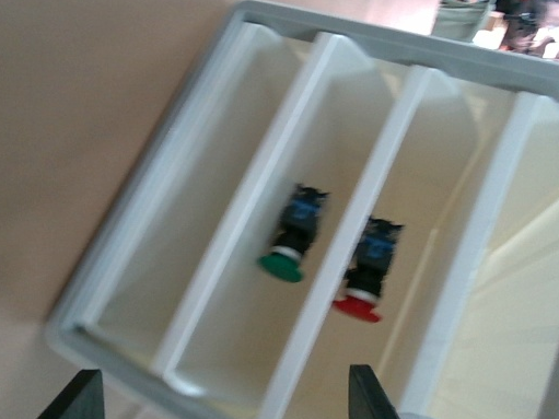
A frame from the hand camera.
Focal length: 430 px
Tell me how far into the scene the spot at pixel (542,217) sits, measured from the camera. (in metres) About 0.376 metres.
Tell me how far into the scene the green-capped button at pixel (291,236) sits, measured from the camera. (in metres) About 0.332 metres.
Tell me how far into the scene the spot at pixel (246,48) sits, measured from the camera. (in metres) About 0.311 metres.
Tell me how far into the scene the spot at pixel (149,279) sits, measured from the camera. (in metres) About 0.295 metres.
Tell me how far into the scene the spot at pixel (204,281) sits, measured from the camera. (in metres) About 0.248 metres.
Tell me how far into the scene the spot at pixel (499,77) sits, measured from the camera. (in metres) About 0.276 metres.
